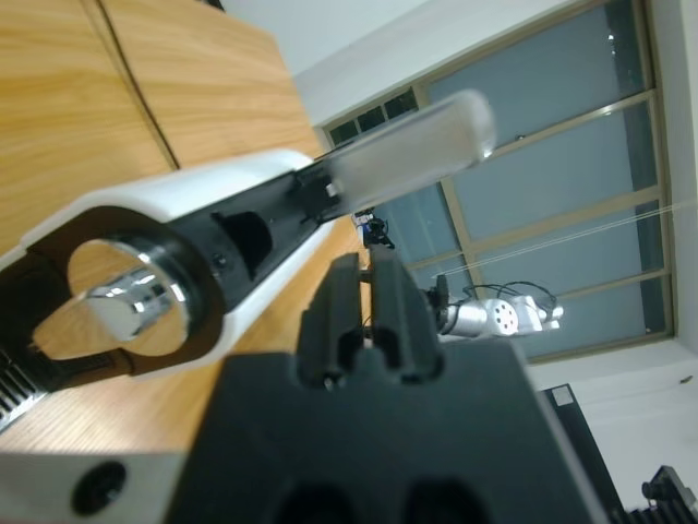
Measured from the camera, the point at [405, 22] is 2044mm away.
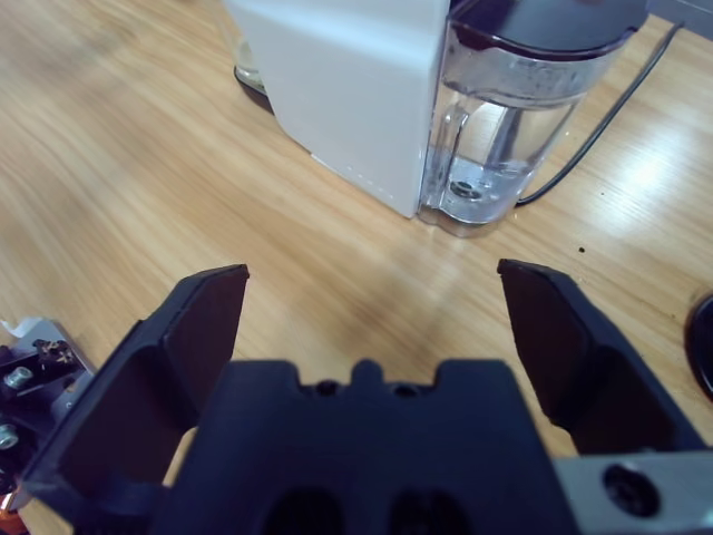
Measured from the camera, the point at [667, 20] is 377mm away.
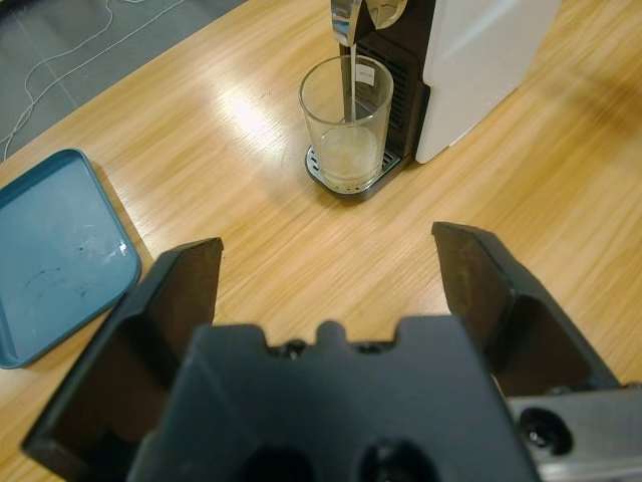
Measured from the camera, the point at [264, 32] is 436mm away.
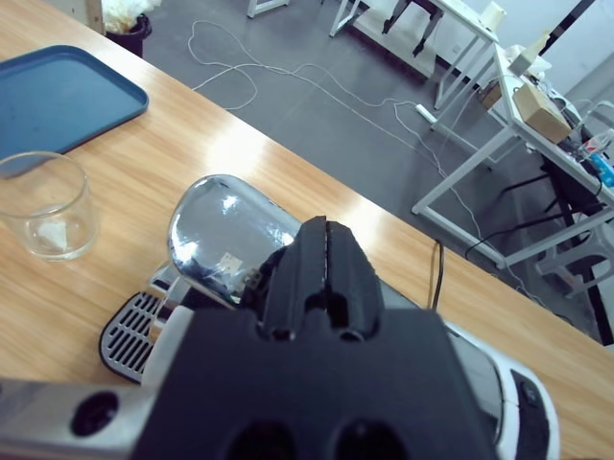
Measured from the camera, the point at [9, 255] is 259mm away.
